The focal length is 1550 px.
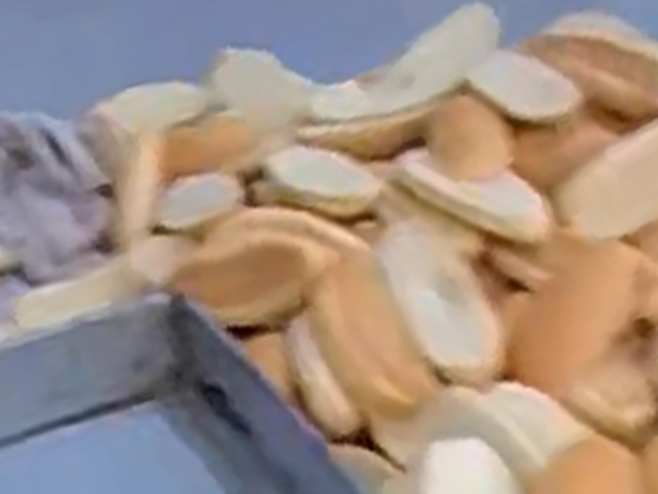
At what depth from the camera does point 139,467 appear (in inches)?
27.29

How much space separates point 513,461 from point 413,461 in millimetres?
45

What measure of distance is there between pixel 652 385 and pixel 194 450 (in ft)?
0.67

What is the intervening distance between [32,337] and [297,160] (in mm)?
185

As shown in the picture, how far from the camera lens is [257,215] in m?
0.78

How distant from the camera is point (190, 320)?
0.71m

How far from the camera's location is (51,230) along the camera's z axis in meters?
0.82

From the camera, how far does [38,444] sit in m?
0.70

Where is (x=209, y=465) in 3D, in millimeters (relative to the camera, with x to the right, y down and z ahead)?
(-54, 97, 692)

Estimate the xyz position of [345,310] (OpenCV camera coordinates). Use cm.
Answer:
(0.8, 3.0, 72.8)

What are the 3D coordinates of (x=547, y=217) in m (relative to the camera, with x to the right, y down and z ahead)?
(0.103, -0.014, 0.736)

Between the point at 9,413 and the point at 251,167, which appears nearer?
the point at 9,413

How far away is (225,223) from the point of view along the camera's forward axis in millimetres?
770

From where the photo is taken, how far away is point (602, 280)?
2.264ft

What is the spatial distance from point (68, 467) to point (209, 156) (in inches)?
8.75

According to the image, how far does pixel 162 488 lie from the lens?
684 millimetres

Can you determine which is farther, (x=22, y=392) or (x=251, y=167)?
(x=251, y=167)

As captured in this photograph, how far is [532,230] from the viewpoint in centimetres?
73.6

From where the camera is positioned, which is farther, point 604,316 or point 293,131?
point 293,131

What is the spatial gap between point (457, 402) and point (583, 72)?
0.21 meters

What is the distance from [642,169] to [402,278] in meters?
0.13
